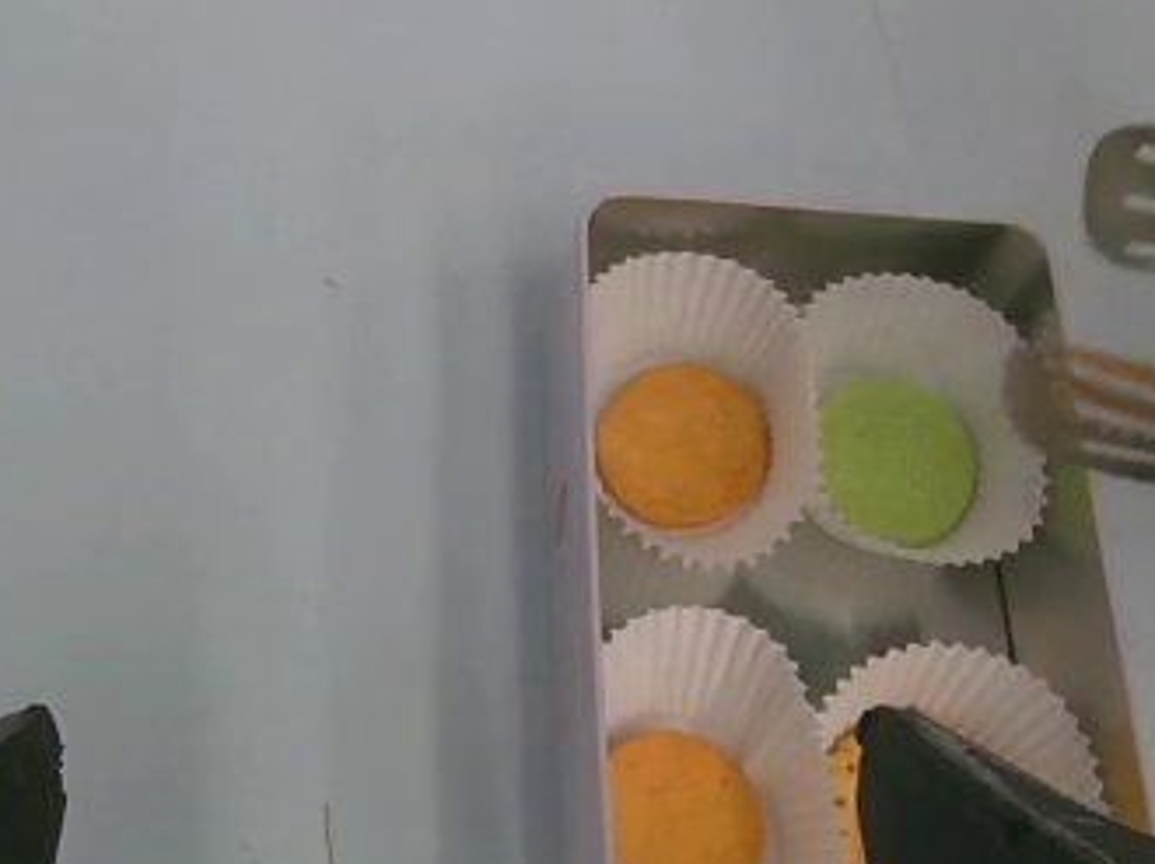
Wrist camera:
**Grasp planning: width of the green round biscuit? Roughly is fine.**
around 0.04m

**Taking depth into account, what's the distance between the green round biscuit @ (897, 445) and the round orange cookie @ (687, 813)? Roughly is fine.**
around 0.11m

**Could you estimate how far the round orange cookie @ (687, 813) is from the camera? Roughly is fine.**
around 0.30m

